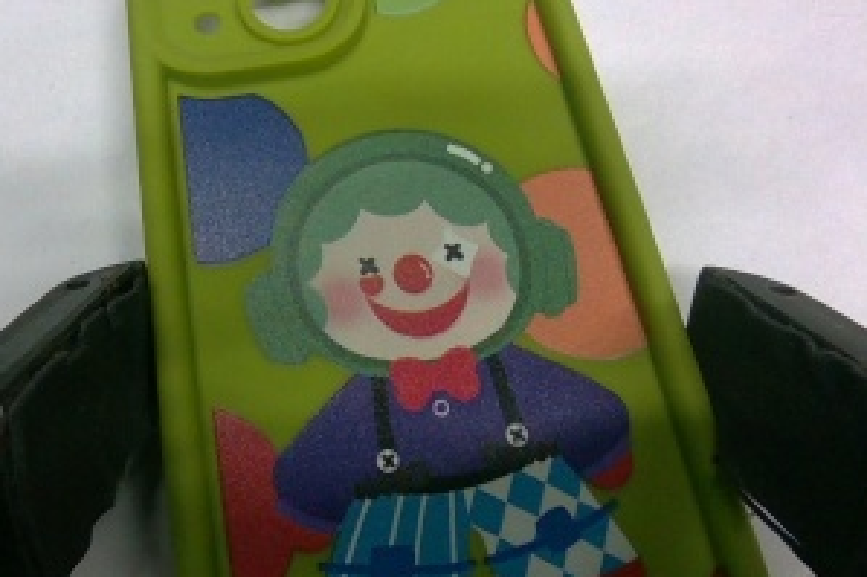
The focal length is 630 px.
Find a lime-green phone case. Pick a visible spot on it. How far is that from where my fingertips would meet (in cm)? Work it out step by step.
Where the fingertips would meet: pixel (413, 320), depth ≈ 11.4 cm
Lime-green phone case: pixel (439, 430), depth ≈ 8.8 cm
Forward = object depth - fingertip depth = 8.8 - 11.4 = -2.6 cm
Right of the fingertips ≈ 0.2 cm
Down from the fingertips ≈ 1.4 cm
Total distance = √(forward² + right² + down²) = √((-2.6)² + 0.2² + 1.4²) = 3.0 cm
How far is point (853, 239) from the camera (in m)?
0.108
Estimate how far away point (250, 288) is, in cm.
9.5
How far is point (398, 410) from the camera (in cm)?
8.9
